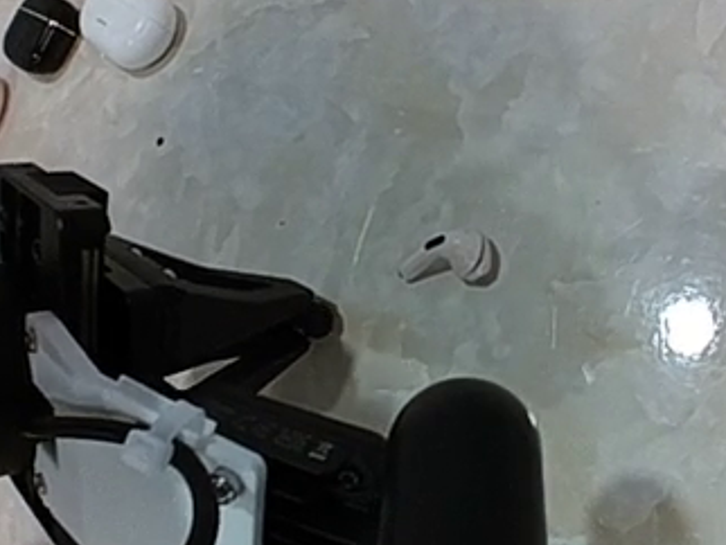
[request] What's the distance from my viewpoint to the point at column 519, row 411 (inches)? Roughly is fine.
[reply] 4 inches
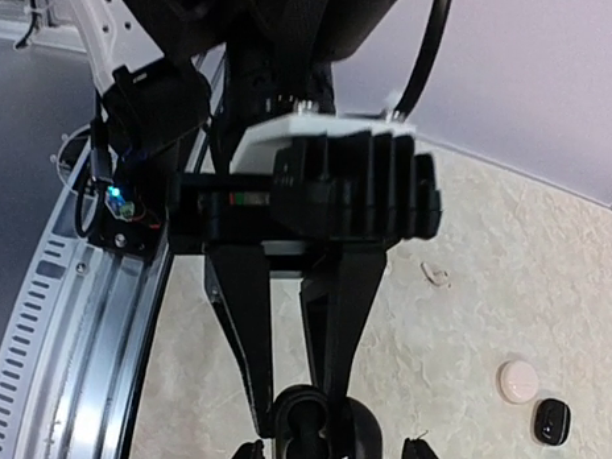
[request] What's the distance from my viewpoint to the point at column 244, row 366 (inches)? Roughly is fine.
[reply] 7 inches
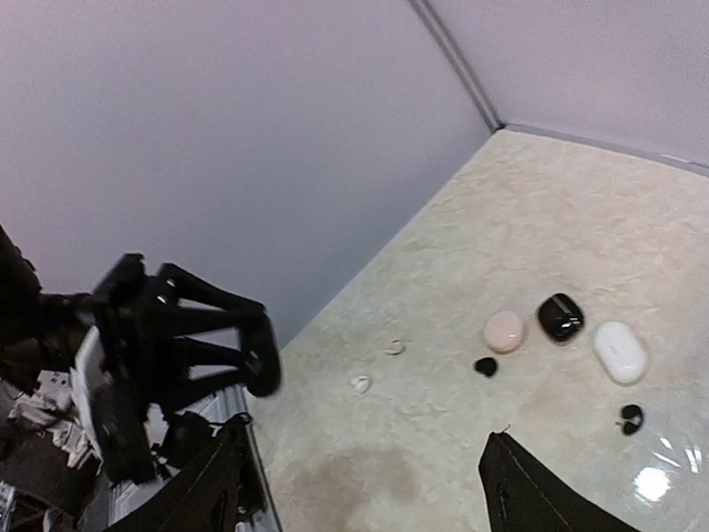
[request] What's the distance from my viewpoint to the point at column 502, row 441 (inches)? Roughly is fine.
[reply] 3 inches
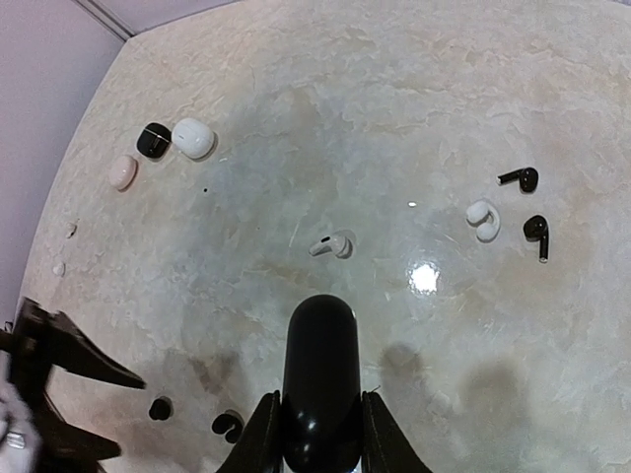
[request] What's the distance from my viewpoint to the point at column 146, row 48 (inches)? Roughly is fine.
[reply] 21 inches
